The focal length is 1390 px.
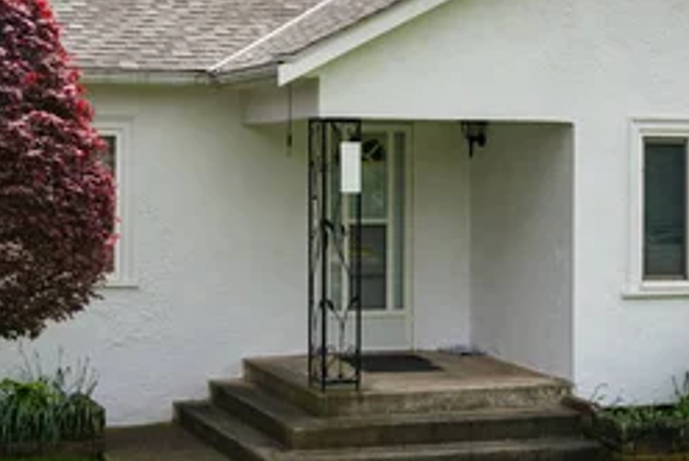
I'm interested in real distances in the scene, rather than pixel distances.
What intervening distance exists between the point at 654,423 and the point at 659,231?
1.77 meters

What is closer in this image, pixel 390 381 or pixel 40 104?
pixel 40 104

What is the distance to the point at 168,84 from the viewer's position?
40.0 ft

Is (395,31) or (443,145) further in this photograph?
(443,145)

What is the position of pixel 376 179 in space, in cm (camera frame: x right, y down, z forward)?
(30, -49, 1314)

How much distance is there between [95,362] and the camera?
40.6ft

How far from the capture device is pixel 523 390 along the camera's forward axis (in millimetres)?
11567

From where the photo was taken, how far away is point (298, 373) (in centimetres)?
1194

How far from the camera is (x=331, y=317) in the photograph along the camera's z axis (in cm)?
1290

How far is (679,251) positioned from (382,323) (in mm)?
2804

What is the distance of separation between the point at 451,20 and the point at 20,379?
483cm

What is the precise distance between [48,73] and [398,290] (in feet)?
16.7

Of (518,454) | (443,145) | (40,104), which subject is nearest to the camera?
(40,104)

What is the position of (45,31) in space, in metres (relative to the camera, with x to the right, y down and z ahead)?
(-2.01, -1.34, 9.19)

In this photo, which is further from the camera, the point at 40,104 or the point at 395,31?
the point at 395,31

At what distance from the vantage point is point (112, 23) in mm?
12874

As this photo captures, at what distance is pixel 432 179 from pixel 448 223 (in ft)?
1.51

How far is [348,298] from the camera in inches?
511

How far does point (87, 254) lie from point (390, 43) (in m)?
3.32

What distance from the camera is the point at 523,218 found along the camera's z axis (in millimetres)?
12443

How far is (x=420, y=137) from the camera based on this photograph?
1319cm

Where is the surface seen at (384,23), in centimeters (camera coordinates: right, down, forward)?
(31, -161, 1080)

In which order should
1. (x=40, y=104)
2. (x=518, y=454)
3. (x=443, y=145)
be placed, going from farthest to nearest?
(x=443, y=145) → (x=518, y=454) → (x=40, y=104)
